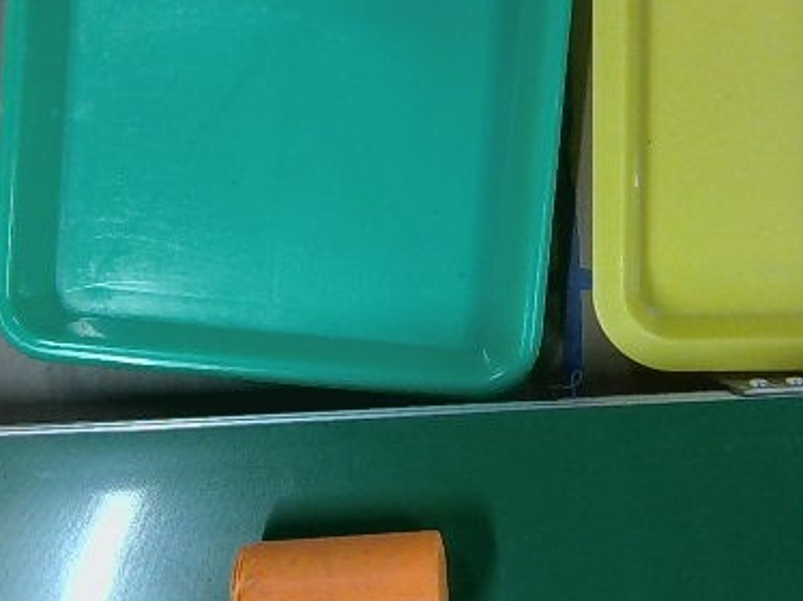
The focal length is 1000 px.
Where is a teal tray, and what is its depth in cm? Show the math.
Pixel: (288, 35)
Edges: (3, 78), (558, 112)
Apparent size = √((558 − 3)² + (112 − 78)²) = 556 px
True size ≈ 24.9 cm
Distance from the camera = focal length × true size / apparent size = 1000 × 24.9 / 556 = 44.8 cm
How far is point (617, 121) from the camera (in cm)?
43.6
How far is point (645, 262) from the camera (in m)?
0.461
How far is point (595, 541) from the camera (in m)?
0.407
